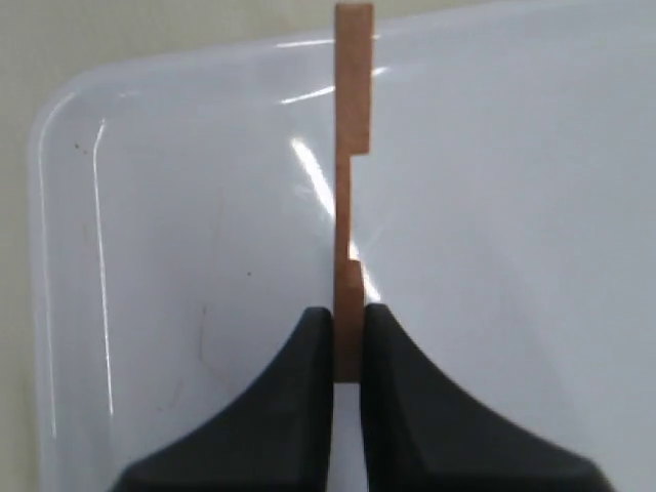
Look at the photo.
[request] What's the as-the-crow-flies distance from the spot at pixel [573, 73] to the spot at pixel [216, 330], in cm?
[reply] 15.3
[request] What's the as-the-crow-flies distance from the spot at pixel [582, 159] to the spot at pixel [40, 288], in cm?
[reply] 18.6
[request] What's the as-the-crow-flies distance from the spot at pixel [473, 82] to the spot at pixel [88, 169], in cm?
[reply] 13.8
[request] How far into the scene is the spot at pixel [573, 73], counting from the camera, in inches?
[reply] 7.2
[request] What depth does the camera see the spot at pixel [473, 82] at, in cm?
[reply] 18.1
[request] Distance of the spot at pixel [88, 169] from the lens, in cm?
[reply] 17.5
